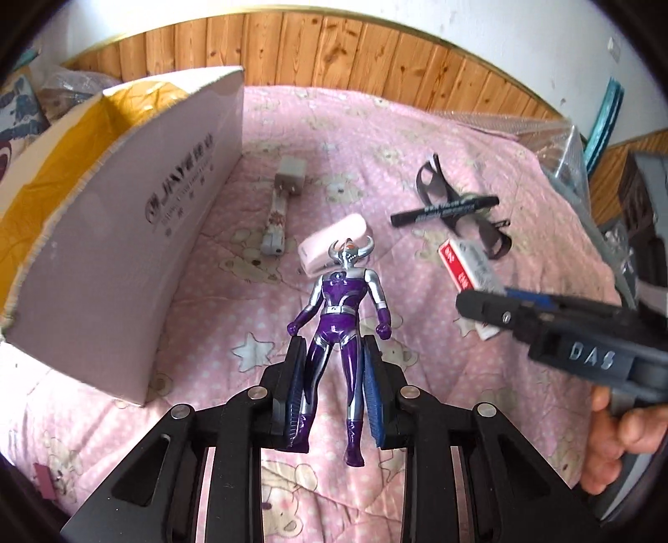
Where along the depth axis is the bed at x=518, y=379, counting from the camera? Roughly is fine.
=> roughly 18 centimetres
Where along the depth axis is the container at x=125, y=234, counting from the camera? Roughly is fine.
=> roughly 10 centimetres
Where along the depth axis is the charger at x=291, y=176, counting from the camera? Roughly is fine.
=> roughly 25 centimetres
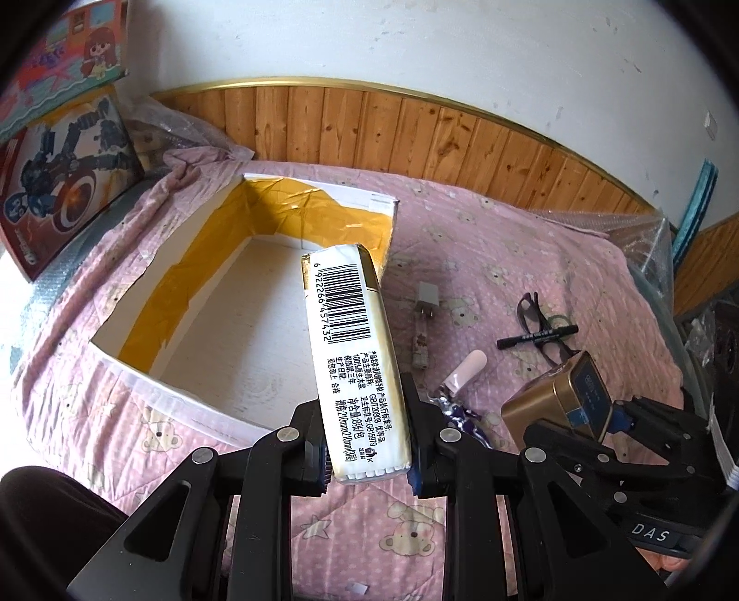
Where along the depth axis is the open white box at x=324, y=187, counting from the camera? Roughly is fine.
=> roughly 35 centimetres
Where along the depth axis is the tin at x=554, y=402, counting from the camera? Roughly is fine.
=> roughly 12 centimetres
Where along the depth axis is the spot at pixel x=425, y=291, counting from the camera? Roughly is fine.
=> roughly 39 centimetres
